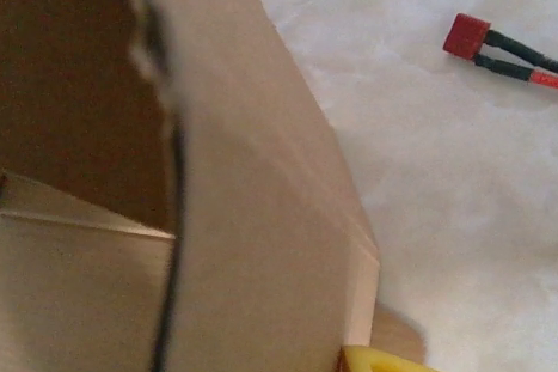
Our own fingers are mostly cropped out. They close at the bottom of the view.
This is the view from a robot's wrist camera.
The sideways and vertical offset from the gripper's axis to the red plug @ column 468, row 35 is 5.5cm to the right and 5.1cm up.
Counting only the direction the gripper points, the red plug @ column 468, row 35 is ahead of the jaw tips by 9.4cm.
